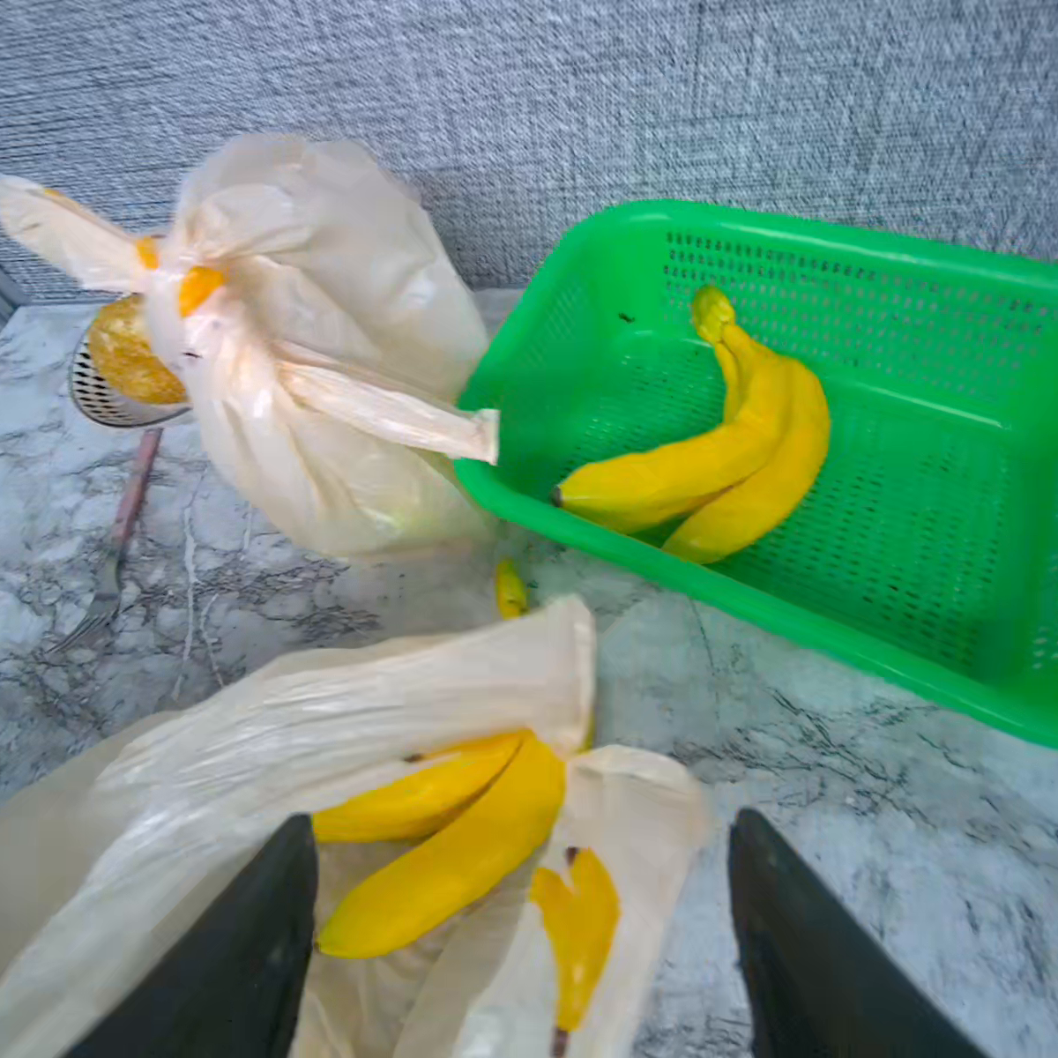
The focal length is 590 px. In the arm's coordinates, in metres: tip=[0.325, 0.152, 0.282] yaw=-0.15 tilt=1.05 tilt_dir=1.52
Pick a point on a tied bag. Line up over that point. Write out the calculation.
Tied bag: at (331, 367)
Spot straight below the gripper: (609, 906)
Offset right in the image ≈ -0.114 m
Offset up in the image ≈ 0.206 m
Image right, in the arm's axes = (cos(yaw), sin(yaw)) = (cos(-0.15), sin(-0.15)) = (0.989, -0.149)
Image up, in the arm's axes = (-sin(yaw), cos(yaw)) = (0.149, 0.989)
Move = offset right · image right + offset up · image up = -0.114 · (0.989, -0.149) + 0.206 · (0.149, 0.989) = (-0.082, 0.221) m
Goal = tip + move = (0.325, 0.152) + (-0.082, 0.221) = (0.243, 0.373) m
Length of the move = √((-0.082)² + 0.221²) = 0.236 m
Lined up to begin with (within 0.02 m)? 0.236 ≥ 0.02, so no
